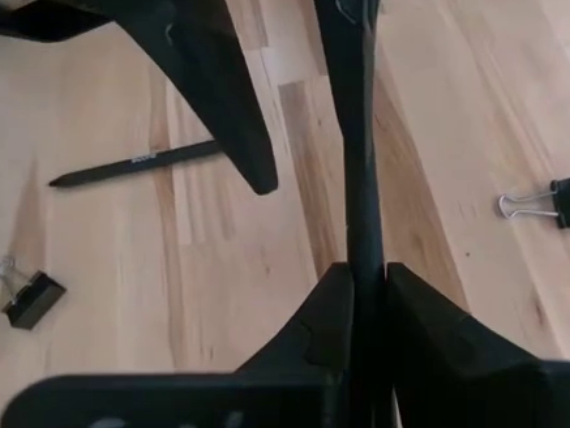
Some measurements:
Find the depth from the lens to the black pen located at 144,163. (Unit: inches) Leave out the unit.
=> 12.4
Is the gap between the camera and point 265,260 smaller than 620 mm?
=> yes
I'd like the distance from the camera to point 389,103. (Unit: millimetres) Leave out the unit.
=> 306
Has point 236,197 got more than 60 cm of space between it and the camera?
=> no
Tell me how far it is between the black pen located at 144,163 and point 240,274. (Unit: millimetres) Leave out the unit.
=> 110
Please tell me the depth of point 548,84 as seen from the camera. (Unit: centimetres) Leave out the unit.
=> 29.1
